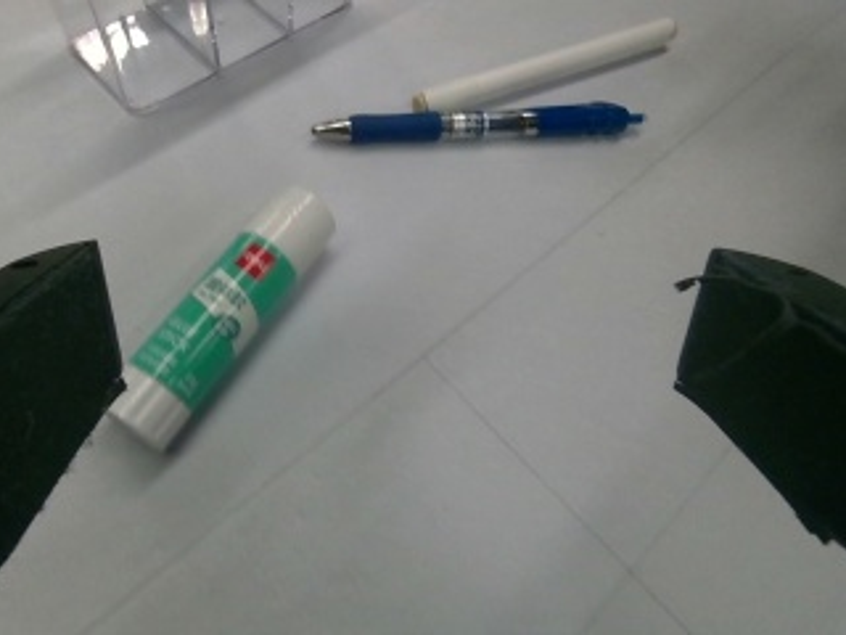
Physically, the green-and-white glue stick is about 3.8 inches in length.
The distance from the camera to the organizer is 10.3 inches.
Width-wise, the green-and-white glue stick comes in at 0.9 inches.
